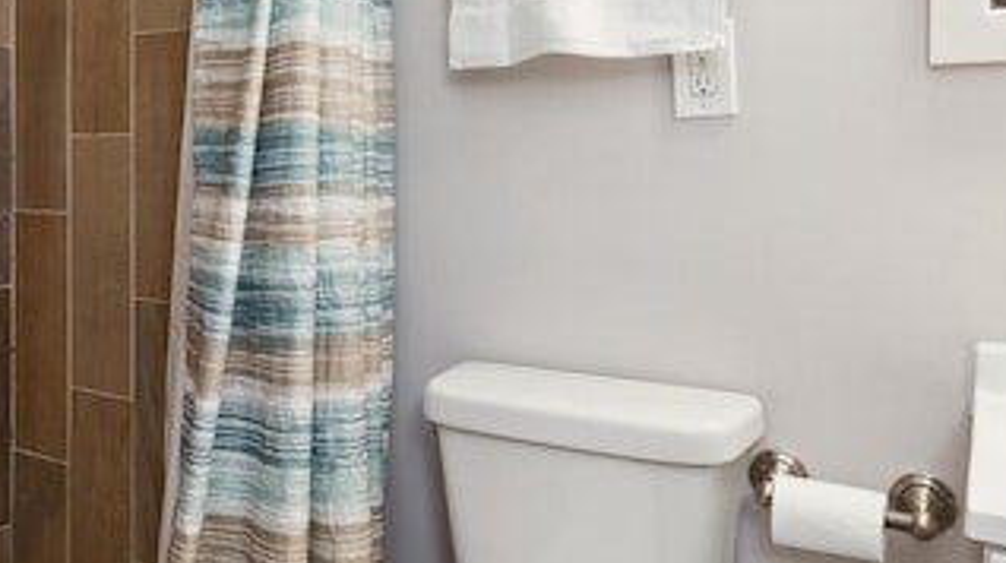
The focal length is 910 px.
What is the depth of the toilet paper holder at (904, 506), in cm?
108.0
